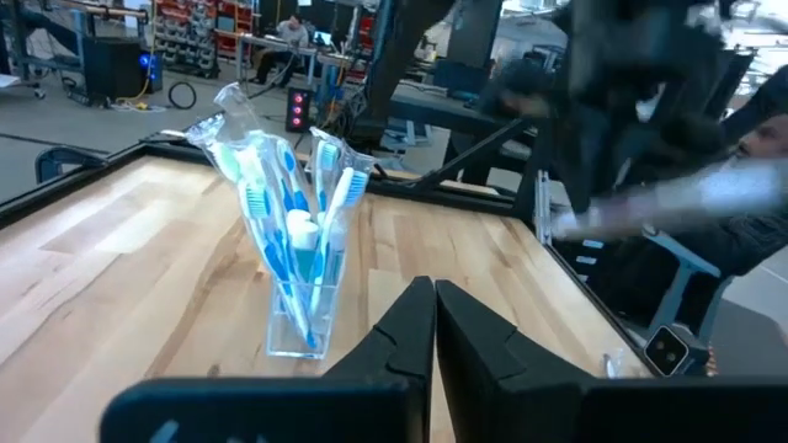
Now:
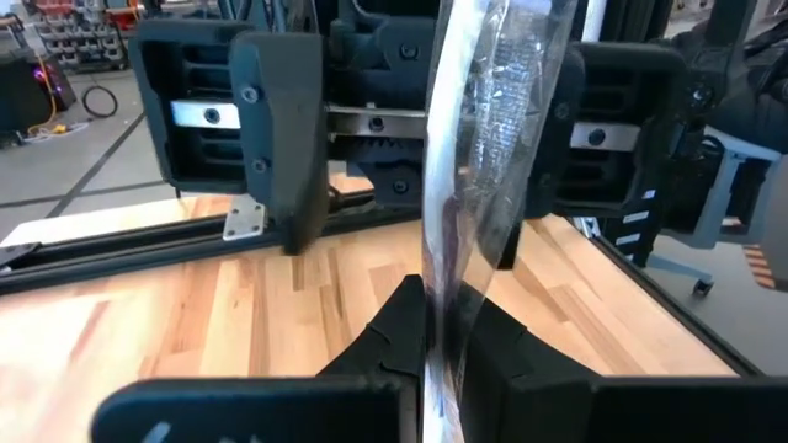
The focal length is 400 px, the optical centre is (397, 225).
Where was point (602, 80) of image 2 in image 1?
moved
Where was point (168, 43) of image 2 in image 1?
moved
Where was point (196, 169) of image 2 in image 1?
moved
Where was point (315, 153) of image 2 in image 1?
moved
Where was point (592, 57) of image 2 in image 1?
moved
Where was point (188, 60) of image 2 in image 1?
moved
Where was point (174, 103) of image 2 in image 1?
moved
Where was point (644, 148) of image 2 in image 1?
moved
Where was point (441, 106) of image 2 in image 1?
moved
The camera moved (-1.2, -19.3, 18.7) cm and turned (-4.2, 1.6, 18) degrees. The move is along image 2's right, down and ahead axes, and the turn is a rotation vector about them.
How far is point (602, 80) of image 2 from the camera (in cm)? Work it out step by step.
Match in image 1: it moved, so can't triangulate
Estimated depth ≈ 14.0 cm
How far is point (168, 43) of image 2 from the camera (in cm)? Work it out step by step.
Match in image 1: it moved, so can't triangulate
Estimated depth ≈ 13.5 cm
